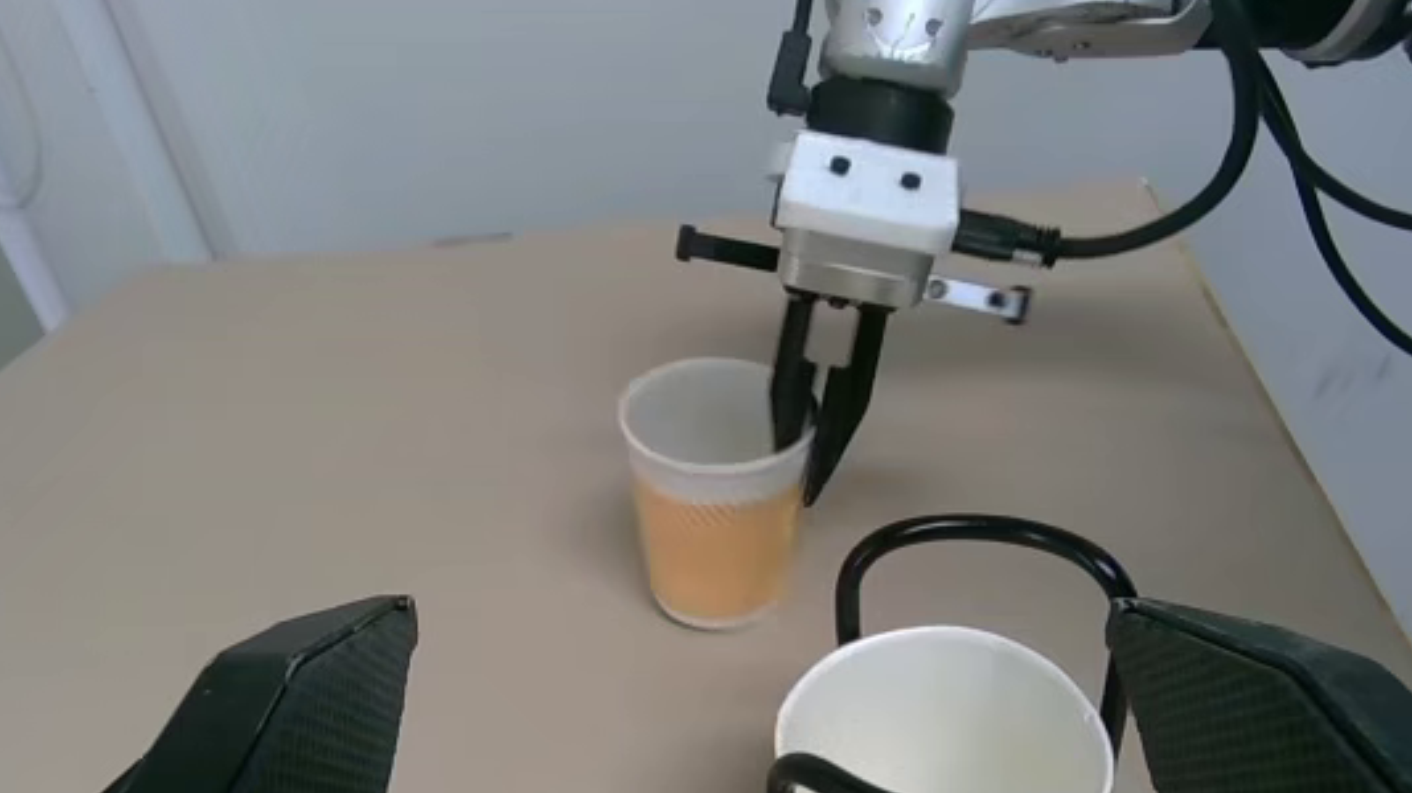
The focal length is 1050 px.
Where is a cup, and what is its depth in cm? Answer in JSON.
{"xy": [717, 500], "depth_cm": 35.3}
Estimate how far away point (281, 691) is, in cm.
7.4
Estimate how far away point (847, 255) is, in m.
0.29
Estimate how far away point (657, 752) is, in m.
0.36
